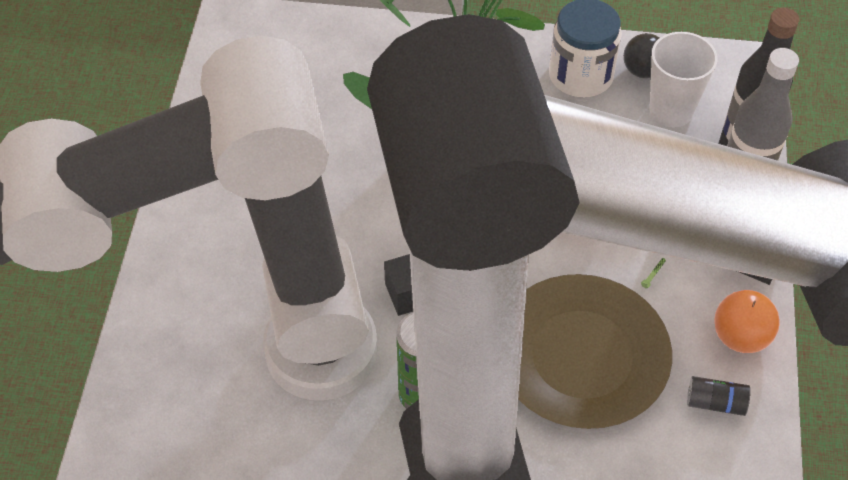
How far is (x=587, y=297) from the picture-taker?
1.45 m

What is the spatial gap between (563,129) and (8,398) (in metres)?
1.78

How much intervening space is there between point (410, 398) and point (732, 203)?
1.912 feet

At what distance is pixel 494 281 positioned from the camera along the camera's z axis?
0.85 m

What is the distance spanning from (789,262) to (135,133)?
0.55 meters

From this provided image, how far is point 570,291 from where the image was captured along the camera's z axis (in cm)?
145.2

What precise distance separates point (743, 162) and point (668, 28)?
6.676ft

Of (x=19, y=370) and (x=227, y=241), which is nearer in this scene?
(x=227, y=241)

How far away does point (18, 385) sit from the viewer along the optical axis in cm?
232.6

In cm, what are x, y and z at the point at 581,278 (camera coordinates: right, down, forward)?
(17.8, 4.4, 145.8)

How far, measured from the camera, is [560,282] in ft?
4.78

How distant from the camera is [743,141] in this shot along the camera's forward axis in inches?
56.72

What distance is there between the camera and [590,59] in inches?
61.65

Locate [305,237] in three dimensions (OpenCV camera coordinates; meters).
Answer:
(-0.108, -0.002, 1.177)

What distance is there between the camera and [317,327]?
127.8 centimetres

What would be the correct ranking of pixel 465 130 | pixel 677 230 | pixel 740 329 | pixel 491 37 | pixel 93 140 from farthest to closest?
pixel 740 329, pixel 93 140, pixel 677 230, pixel 491 37, pixel 465 130

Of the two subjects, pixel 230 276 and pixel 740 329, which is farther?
pixel 230 276
